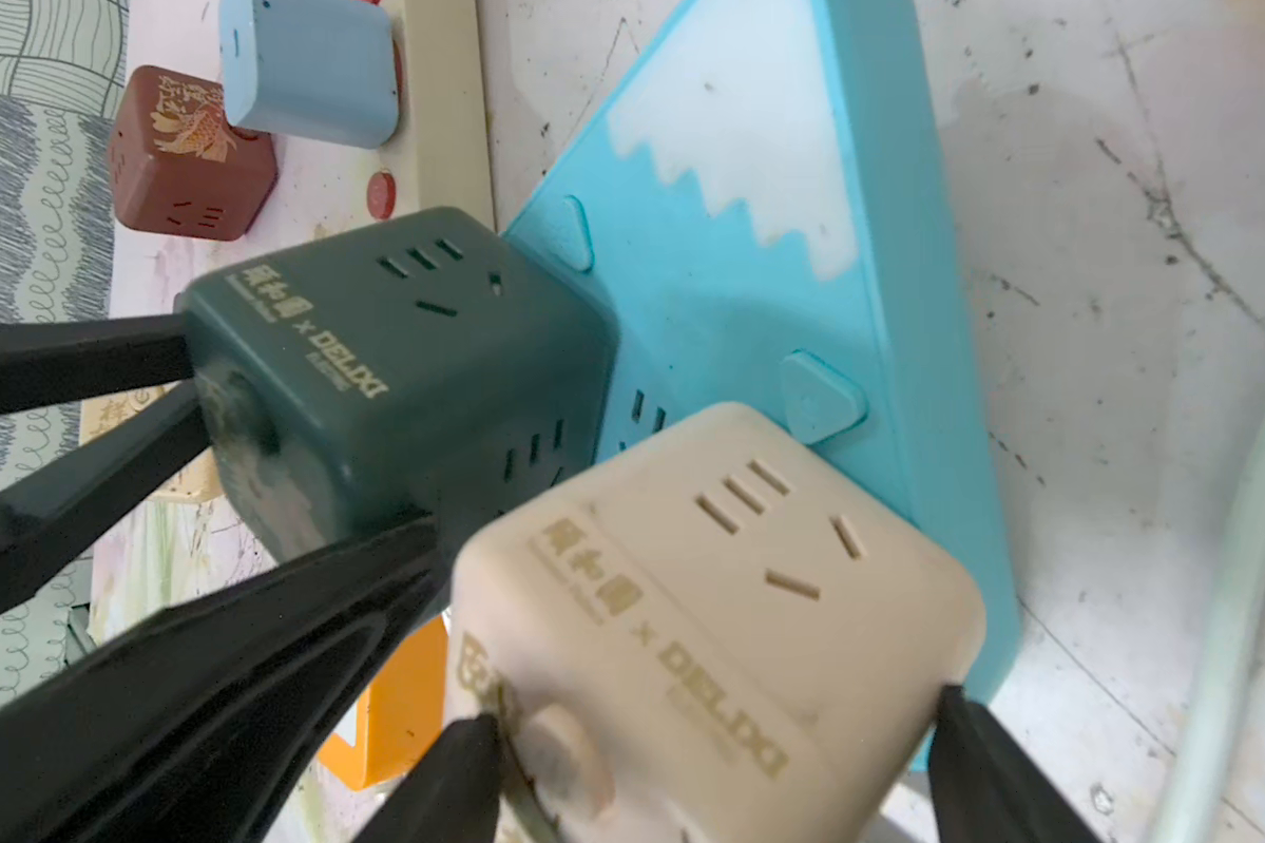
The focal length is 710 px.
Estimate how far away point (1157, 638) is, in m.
0.129
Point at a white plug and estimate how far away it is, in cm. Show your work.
Location: (713, 632)
Edges: (462, 551), (871, 815)
Size in the image = √((871 − 462)² + (815 − 551)²) = 487 px
Real size ≈ 5.5 cm
Distance from the camera = focal length × real size / size in the image = 710 × 5.5 / 487 = 8.0 cm
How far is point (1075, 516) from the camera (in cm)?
13.7
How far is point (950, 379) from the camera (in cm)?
11.7
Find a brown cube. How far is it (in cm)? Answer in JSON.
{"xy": [193, 170], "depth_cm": 34.2}
